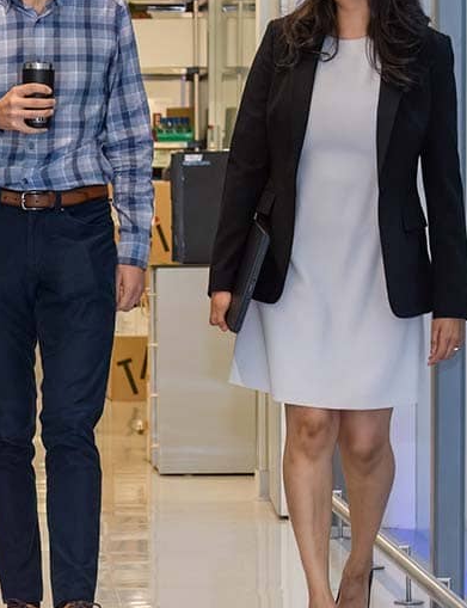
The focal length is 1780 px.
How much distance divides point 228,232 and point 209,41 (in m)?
10.2

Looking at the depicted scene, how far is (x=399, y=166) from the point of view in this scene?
360cm

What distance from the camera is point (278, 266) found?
3.67 metres

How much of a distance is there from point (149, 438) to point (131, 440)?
0.76 meters

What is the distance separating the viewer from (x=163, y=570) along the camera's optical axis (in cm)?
495

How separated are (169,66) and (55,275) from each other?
9.06m

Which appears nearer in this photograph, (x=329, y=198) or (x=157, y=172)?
(x=329, y=198)

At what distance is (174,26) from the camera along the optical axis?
12.6 metres

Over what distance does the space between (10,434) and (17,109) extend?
72 cm

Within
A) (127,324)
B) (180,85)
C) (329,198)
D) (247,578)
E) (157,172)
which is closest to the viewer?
(329,198)

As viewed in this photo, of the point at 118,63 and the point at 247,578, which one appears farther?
the point at 247,578

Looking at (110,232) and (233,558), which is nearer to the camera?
(110,232)

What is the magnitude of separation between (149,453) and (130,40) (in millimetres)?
3606

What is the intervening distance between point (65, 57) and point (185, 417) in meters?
3.28

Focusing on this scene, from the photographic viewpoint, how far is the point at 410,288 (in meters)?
3.63

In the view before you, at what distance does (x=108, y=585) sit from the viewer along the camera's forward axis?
473cm

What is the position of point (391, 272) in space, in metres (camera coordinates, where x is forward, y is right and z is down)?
(3.60, 0.32, -0.06)

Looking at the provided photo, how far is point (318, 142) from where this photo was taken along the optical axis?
11.9ft

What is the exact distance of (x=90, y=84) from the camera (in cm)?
372

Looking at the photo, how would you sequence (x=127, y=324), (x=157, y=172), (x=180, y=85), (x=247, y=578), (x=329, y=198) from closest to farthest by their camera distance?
(x=329, y=198) → (x=247, y=578) → (x=127, y=324) → (x=157, y=172) → (x=180, y=85)

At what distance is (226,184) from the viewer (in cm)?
375

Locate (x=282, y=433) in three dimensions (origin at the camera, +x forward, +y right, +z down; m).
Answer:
(5.83, 0.16, 0.42)

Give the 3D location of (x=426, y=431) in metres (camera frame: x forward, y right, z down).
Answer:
(4.99, 0.54, 0.36)
